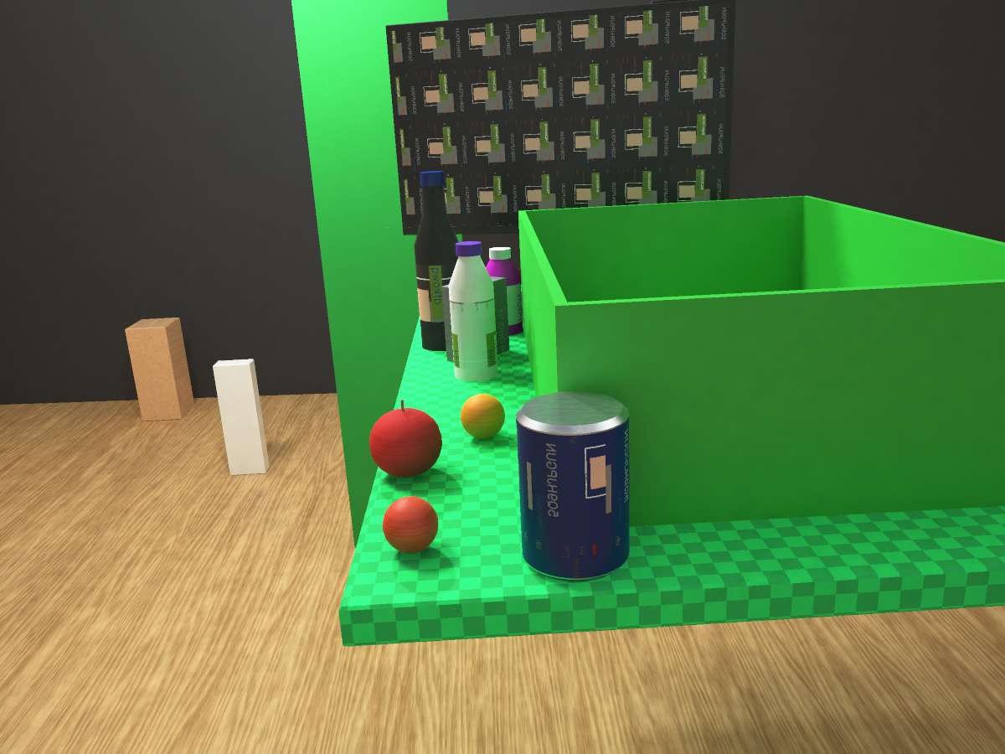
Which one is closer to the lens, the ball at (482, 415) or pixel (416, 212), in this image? the ball at (482, 415)
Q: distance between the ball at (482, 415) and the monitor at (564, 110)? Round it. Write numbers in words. sixty-two centimetres
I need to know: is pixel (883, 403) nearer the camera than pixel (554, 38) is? yes
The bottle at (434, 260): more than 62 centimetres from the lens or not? yes
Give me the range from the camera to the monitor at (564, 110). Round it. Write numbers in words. one hundred twenty-one centimetres
